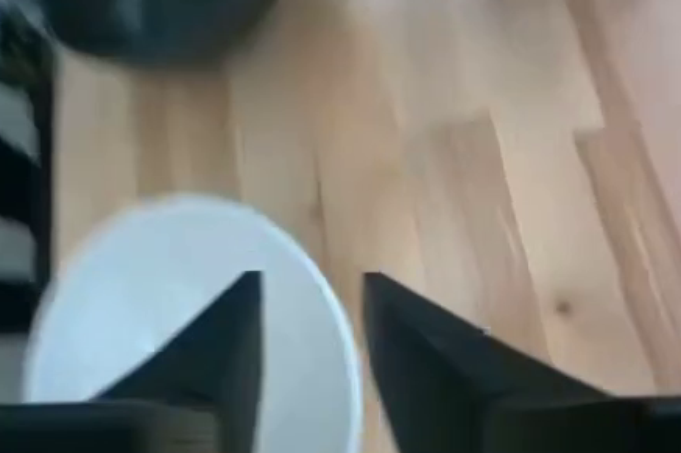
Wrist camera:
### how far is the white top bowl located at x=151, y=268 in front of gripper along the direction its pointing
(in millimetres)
Approx. 110mm.

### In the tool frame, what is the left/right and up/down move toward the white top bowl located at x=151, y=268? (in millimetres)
Left: 68mm, down: 51mm.

